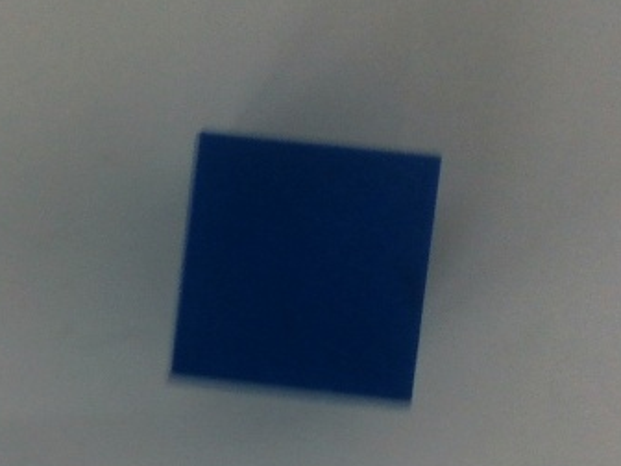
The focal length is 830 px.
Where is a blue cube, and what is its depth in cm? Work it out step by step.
Location: (305, 267)
Edges: (291, 389), (319, 145)
Size in pixels = √((319 − 291)² + (389 − 145)²) = 246 px
Actual size ≈ 4.9 cm
Distance from the camera = focal length × actual size / size in pixels = 830 × 4.9 / 246 = 16.5 cm
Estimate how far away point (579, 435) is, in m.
0.213
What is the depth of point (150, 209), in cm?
21.7
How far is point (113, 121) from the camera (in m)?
0.218
